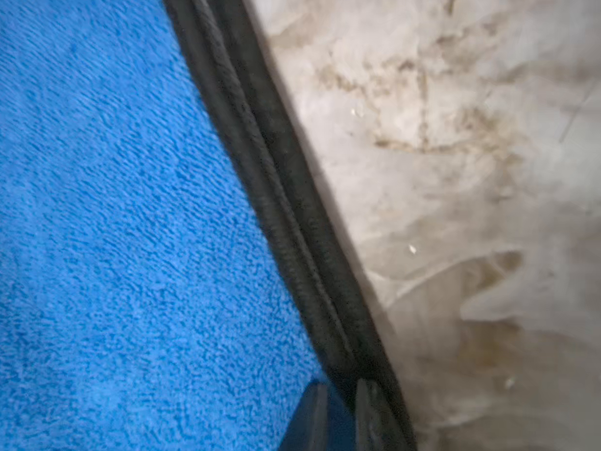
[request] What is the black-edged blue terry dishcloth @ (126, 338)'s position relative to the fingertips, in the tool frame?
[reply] 2.8in left, 0.3in up, 0.6in forward
